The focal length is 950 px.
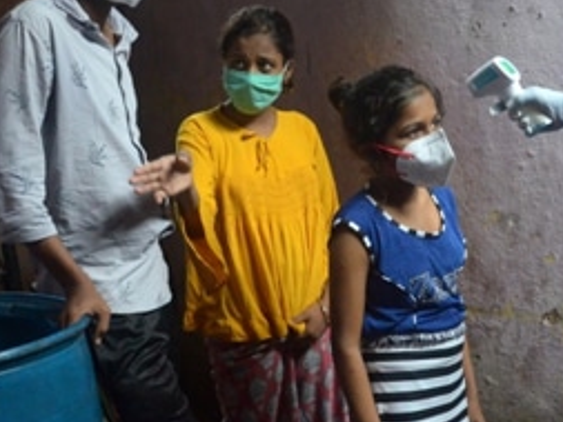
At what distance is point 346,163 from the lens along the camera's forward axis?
268 centimetres

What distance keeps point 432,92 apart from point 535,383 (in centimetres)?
93

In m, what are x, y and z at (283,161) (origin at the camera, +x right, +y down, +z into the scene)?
(0.01, -0.12, 2.32)

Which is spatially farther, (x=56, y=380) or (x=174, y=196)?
(x=174, y=196)

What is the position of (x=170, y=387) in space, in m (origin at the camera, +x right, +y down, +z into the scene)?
(-0.25, 0.40, 2.18)

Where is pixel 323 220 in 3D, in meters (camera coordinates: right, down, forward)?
(0.11, 0.02, 2.35)

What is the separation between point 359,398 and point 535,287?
2.45 ft

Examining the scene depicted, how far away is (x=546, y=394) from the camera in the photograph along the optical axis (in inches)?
95.5

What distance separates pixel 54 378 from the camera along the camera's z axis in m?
1.67

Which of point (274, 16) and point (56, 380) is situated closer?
point (56, 380)

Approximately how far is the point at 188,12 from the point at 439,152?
1.53m

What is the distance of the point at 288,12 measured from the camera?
2.71m

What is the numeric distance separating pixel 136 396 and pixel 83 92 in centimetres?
67

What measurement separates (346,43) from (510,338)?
0.92 meters

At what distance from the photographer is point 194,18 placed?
10.3 feet

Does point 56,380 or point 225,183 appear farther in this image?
point 225,183

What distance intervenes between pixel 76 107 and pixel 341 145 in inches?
35.4

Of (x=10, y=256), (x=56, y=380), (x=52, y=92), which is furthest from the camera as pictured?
(x=10, y=256)

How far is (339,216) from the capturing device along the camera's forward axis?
6.27ft

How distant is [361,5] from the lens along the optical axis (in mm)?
2532

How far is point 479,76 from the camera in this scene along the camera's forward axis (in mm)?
1863

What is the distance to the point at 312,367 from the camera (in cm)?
226

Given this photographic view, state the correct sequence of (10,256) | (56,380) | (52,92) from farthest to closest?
(10,256), (52,92), (56,380)
